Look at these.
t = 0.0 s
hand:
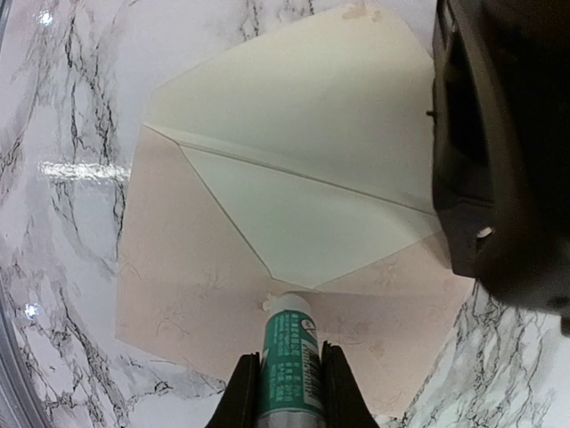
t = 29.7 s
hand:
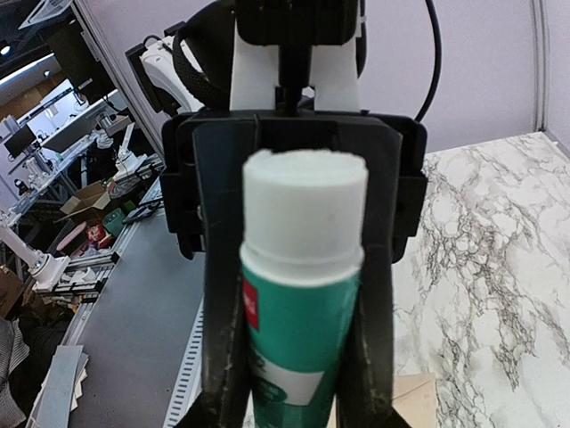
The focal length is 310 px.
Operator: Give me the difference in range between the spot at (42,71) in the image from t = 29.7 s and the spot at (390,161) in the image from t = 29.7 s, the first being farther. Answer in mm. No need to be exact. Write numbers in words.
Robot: Three thousand two hundred sixty-three millimetres.
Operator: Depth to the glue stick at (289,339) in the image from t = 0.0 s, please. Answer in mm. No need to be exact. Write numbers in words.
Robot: Ninety-three millimetres.
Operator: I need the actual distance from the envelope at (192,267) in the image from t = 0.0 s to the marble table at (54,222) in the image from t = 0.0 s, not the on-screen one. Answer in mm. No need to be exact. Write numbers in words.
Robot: Eighty-six millimetres.
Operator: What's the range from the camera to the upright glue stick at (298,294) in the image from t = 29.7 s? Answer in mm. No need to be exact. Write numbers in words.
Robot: Forty-two millimetres.
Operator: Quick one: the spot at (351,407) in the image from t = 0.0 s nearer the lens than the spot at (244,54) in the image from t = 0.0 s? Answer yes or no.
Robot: Yes.
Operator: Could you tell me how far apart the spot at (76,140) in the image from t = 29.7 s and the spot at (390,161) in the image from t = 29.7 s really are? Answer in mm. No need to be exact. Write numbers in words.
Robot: One thousand one hundred forty-three millimetres.
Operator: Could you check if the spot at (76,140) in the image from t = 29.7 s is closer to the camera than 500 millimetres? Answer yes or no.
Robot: No.
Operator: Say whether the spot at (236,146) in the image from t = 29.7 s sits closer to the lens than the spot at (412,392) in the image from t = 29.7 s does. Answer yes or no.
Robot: Yes.
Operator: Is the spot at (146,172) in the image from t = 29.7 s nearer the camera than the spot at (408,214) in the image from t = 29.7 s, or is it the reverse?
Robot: The spot at (408,214) in the image from t = 29.7 s.
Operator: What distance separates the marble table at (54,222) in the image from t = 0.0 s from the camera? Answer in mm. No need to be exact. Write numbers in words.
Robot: One hundred thirty-five millimetres.
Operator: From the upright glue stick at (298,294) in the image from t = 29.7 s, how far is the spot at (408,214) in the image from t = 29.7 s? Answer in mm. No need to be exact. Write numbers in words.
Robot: Eighty-eight millimetres.
